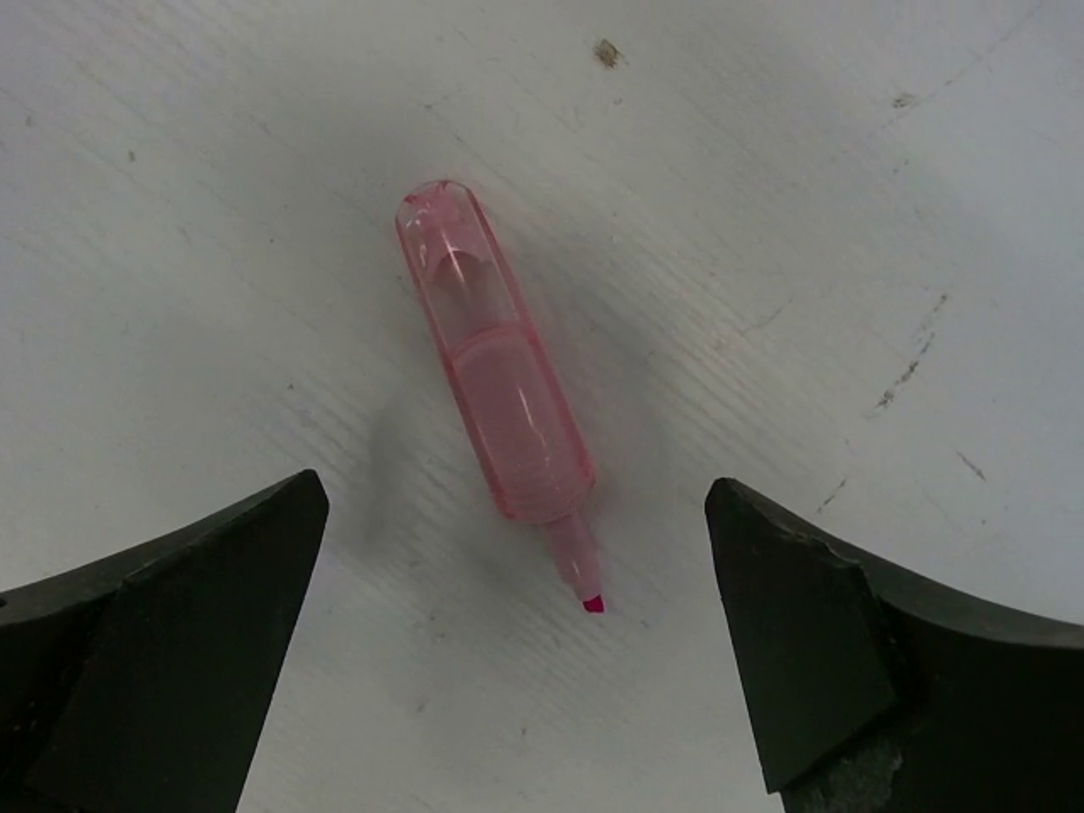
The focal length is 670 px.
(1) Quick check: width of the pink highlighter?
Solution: 1.0 inches
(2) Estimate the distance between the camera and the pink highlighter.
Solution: 6.4 inches
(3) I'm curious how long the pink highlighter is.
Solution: 4.6 inches
